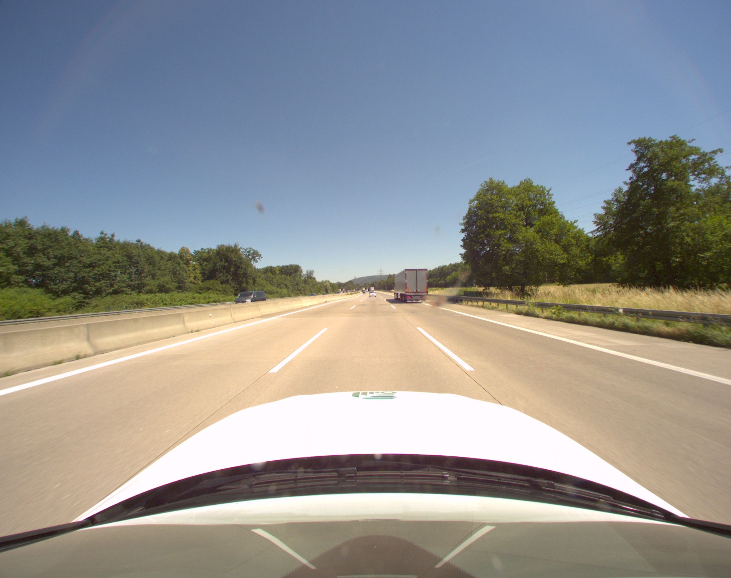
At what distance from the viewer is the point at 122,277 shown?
5485cm

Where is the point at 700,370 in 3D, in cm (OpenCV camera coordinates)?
(588, 146, 488)

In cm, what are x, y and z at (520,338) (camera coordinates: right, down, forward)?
(456, 153, 835)

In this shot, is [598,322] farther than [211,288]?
No

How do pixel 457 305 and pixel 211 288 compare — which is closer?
pixel 457 305

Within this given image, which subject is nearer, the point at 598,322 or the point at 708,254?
the point at 598,322

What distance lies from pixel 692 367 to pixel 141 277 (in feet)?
258

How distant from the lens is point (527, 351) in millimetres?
6558

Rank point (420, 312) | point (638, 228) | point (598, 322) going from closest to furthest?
point (598, 322), point (420, 312), point (638, 228)

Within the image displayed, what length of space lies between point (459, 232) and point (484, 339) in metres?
26.4

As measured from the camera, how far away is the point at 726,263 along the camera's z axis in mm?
22032

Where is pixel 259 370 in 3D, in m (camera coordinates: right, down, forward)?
(-2.19, 1.61, 5.37)

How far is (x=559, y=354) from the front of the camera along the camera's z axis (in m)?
6.24

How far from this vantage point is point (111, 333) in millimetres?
7638

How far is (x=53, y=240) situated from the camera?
45.0 meters

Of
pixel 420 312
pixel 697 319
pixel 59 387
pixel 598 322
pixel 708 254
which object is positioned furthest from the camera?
pixel 708 254

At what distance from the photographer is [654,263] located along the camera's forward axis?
24118 mm

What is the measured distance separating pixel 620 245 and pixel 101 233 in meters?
83.7

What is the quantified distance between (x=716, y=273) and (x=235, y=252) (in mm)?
88899

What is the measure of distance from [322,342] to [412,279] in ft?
76.6

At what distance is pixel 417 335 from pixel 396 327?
2.10 metres

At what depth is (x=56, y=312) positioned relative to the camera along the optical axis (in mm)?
26136

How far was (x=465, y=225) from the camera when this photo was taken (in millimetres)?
31923
